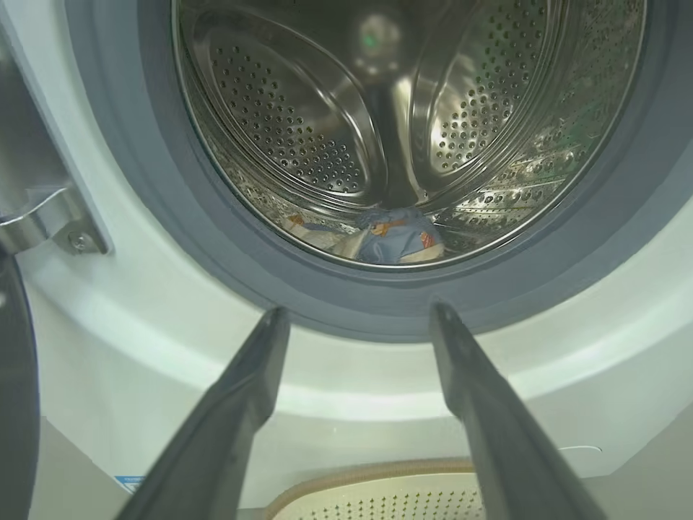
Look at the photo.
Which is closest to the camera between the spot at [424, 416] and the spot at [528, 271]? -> spot at [528, 271]
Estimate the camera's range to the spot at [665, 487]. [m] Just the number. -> 0.429
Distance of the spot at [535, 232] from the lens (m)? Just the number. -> 0.266
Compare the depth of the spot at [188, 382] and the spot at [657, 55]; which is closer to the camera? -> spot at [657, 55]
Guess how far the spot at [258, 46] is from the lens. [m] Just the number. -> 0.414
